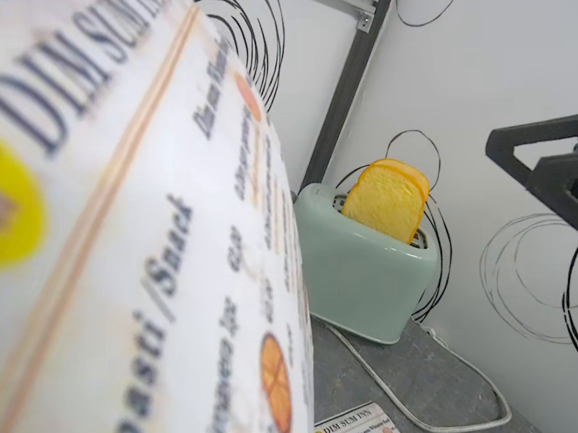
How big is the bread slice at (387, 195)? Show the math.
Physical size ≈ 10.0 cm
Endpoints: (357, 182), (422, 211)
Size in pixels = √((422 - 357)² + (211 - 182)²) = 71 px
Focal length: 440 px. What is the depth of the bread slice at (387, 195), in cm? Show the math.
Distance = focal length · physical size / size in pixels = 440 · 10.0 / 71 = 62.0 cm
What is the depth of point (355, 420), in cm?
54.6
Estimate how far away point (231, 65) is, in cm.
10.7
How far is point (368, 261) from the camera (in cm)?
61.5
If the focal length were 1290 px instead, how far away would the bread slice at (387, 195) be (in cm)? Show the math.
Distance = focal length · physical size / size in pixels = 1290 · 10.0 / 71 = 181.7 cm
